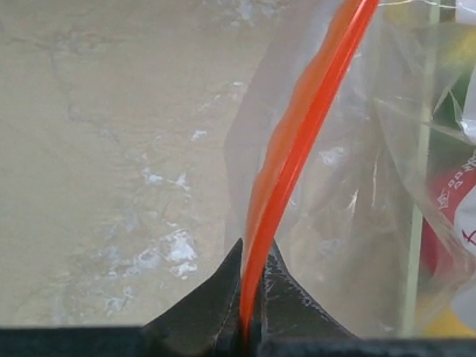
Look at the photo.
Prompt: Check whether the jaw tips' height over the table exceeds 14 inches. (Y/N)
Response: N

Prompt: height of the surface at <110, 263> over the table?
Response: Approximately 0.0 inches

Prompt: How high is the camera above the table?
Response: Approximately 13.2 inches

